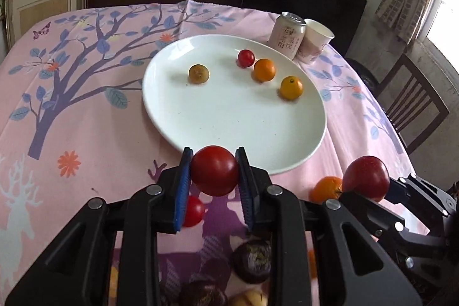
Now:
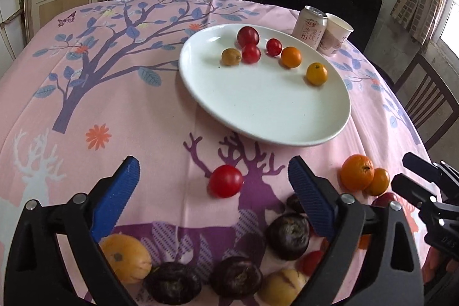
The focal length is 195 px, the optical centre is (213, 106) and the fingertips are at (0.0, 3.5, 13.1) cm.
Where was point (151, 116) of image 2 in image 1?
[117, 142]
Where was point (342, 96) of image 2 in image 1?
[318, 112]
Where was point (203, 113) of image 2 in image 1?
[164, 139]
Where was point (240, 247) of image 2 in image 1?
[205, 271]
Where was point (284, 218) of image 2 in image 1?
[248, 245]
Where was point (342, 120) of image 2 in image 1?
[317, 139]
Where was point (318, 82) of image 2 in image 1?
[292, 96]
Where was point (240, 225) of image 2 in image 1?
[205, 251]
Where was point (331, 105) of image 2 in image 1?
[306, 122]
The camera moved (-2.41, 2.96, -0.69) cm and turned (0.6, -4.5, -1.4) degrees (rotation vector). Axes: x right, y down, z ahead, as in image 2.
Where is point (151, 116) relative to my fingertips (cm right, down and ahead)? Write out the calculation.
In image 1: (117, 142)
Lens distortion: too large to triangulate
Estimated depth ~ 21.7 cm
Right of the camera ~ -7.2 cm
Down from the camera ~ 1.2 cm
From the fingertips = (right, down, depth) - fingertips = (-7.2, 1.2, 21.7) - (0.0, 3.5, 13.1) = (-7.2, -2.3, 8.6) cm
Between the fingers? no
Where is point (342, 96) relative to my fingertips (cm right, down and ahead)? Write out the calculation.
In image 1: (318, 112)
Lens distortion: too large to triangulate
Estimated depth ~ 24.6 cm
Right of the camera ~ 19.5 cm
Down from the camera ~ -1.4 cm
From the fingertips = (right, down, depth) - fingertips = (19.5, -1.4, 24.6) - (0.0, 3.5, 13.1) = (19.5, -4.9, 11.5) cm
Between the fingers? no
